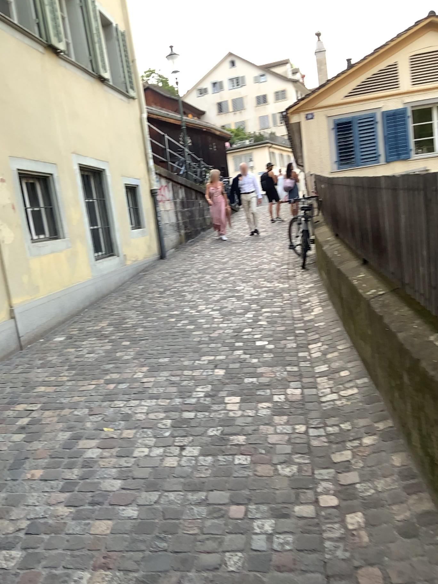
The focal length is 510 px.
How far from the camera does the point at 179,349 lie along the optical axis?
449cm

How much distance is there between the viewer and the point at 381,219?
115 inches

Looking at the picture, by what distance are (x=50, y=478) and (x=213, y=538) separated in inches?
40.1

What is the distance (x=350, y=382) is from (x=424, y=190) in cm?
158

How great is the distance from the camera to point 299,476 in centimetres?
245

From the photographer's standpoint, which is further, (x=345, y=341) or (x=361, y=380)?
(x=345, y=341)

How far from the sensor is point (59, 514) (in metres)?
2.35

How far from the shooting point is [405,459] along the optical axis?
2374mm

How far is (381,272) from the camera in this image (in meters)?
3.13

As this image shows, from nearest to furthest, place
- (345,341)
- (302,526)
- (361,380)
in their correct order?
(302,526) < (361,380) < (345,341)

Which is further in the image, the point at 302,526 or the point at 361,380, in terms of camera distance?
the point at 361,380

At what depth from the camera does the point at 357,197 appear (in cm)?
362

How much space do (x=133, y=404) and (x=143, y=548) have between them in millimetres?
1415

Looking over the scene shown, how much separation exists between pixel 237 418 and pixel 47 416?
1.28m

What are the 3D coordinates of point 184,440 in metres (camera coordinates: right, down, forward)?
(-0.20, 0.84, 2.91)

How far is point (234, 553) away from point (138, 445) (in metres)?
1.04

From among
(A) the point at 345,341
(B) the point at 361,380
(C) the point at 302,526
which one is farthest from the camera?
(A) the point at 345,341

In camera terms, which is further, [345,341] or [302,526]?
[345,341]

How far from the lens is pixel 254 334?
4.66 m

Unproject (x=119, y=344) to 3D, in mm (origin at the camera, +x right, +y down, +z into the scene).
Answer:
(-930, 488, 4806)

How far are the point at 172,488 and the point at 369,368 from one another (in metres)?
1.46

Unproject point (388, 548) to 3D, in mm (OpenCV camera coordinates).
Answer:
(631, 954, 1915)

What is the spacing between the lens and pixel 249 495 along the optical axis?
235cm
